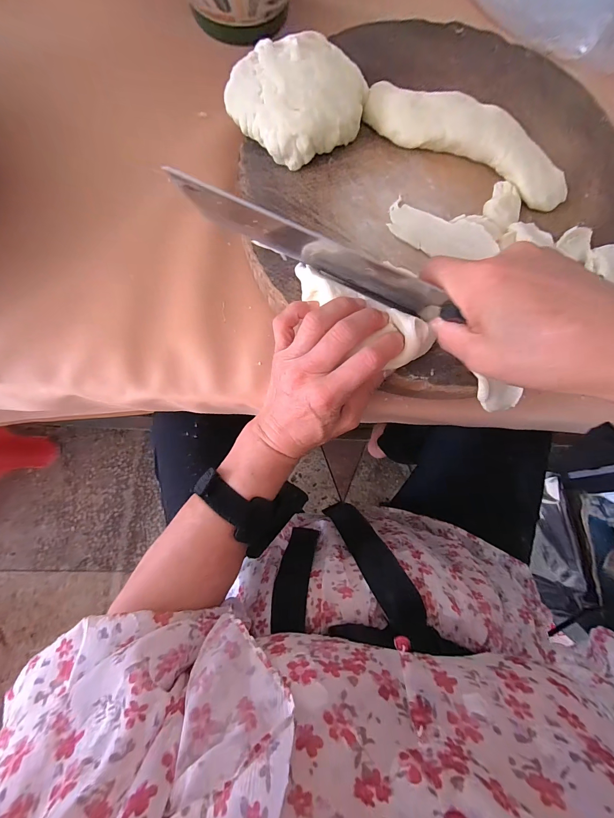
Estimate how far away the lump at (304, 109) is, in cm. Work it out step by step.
Endpoints: (255, 45), (352, 142)
True span ~ 11.4 cm
Apparent span = sqrt((352 - 255)**2 + (142 - 45)**2) = 137 px
Focal length ~ 320 px
Depth = focal length * true span / apparent span = 320 * 11.4 / 137 = 26.6 cm
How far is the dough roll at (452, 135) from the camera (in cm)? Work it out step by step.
Endpoints: (368, 89), (566, 182)
True span ~ 18.8 cm
Apparent span = sqrt((566 - 368)**2 + (182 - 89)**2) = 219 px
Depth = focal length * true span / apparent span = 320 * 18.8 / 219 = 27.5 cm
